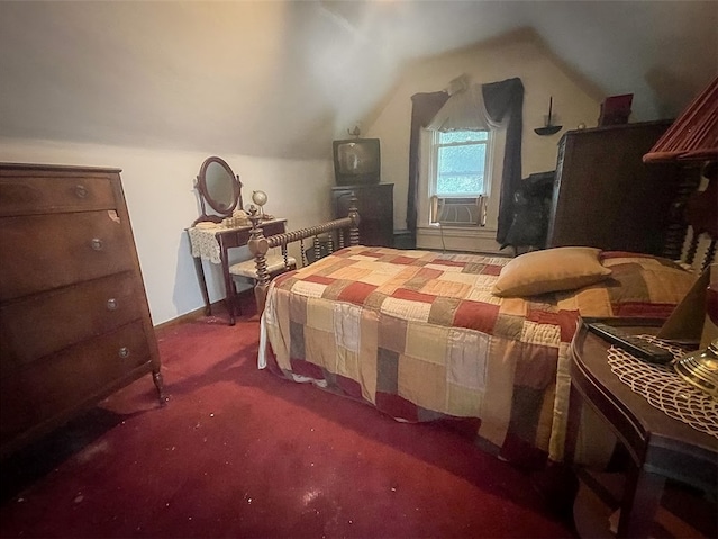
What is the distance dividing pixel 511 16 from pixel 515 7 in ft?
0.62

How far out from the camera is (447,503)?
1.13 m

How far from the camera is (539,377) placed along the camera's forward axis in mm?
1114

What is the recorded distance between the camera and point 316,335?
1621 millimetres

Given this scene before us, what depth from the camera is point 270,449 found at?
4.53 feet

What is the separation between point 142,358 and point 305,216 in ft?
8.83

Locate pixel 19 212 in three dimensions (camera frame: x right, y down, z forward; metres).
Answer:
(-1.19, -0.20, 1.08)

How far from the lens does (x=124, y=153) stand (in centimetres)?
214

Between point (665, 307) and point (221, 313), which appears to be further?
point (221, 313)

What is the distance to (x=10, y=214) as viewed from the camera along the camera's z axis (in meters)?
1.06

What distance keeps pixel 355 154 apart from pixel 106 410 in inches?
134

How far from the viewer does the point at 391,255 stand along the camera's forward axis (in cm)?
216

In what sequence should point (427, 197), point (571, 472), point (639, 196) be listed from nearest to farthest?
point (571, 472)
point (639, 196)
point (427, 197)

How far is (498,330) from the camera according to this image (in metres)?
1.18

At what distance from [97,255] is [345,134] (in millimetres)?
3440

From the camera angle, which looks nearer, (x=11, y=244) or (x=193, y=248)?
(x=11, y=244)

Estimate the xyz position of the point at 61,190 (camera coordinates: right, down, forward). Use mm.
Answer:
(-1146, -302, 1191)

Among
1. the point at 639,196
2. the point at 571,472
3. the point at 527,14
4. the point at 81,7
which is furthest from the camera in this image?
the point at 527,14

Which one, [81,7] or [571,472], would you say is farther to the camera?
[81,7]

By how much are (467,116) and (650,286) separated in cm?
313

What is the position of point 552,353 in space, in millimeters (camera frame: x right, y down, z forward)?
(674, 294, 1083)

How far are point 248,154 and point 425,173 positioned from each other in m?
2.29

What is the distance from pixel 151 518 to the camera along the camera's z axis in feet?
3.63
